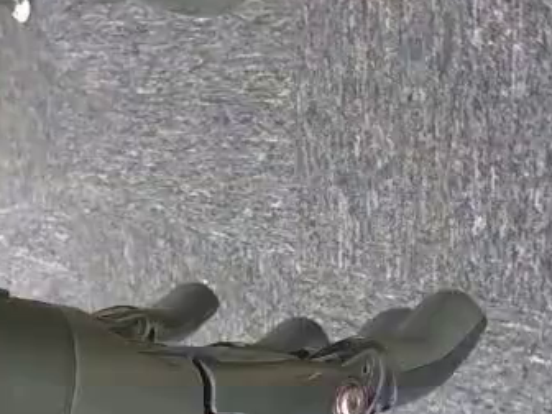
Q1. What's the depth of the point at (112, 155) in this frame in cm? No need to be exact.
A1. 105

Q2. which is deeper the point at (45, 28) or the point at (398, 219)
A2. point at (45, 28)

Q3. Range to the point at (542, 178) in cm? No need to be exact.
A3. 63

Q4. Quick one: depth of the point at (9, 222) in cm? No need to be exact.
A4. 130

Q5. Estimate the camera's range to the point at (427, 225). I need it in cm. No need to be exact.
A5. 72

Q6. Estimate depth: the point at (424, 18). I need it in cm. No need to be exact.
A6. 68

